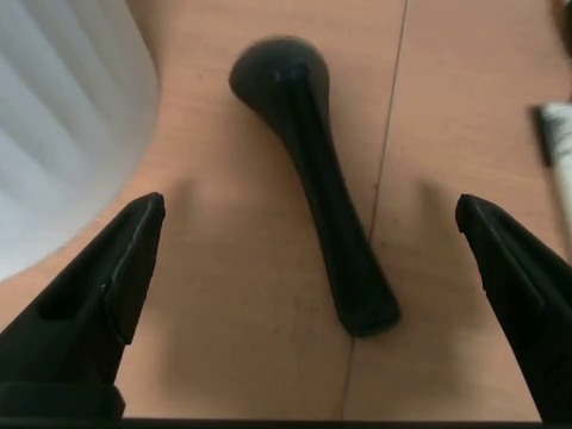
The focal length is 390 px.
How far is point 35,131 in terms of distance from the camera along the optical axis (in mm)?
117

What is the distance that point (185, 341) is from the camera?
0.555 ft

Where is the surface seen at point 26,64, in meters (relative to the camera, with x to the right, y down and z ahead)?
(-0.071, -0.041, 0.105)

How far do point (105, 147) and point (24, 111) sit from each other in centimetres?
3.9

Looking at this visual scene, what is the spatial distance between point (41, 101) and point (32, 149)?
1.5cm

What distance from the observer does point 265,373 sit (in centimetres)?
16.4

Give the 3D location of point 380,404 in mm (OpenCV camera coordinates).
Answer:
(39, 79, 161)

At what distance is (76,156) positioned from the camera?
13.7cm

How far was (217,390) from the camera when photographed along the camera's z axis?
0.162m

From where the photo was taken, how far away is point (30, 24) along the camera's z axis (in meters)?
0.102

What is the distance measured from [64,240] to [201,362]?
3.01 inches

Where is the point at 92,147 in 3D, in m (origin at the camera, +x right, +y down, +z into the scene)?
(-0.071, -0.025, 0.142)

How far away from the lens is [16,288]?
0.582 ft

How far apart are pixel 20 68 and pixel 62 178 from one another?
0.042m

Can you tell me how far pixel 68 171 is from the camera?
0.136 meters

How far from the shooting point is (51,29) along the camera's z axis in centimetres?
10.8
